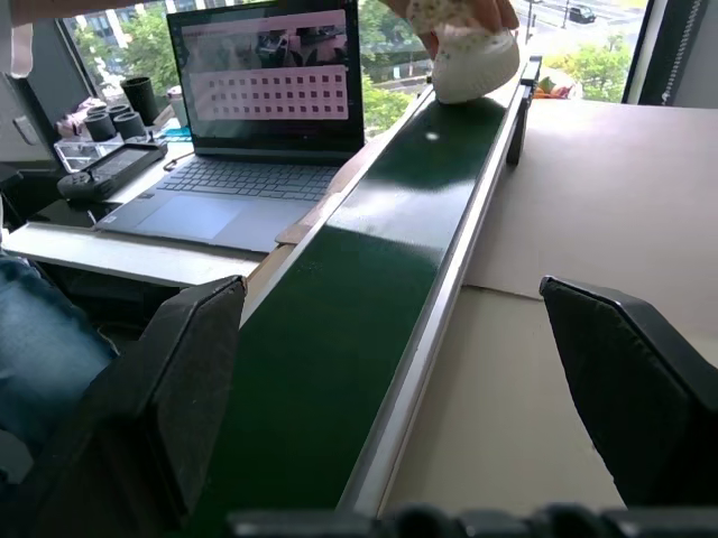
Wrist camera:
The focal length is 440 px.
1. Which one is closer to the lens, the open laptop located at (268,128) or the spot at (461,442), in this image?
the spot at (461,442)
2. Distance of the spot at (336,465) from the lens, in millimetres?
139 millimetres
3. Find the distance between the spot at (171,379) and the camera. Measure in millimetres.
64 millimetres
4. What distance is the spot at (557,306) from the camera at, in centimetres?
9.9 centimetres
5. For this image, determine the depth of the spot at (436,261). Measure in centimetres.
21.5 centimetres
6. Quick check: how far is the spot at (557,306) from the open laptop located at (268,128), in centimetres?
60.4 centimetres
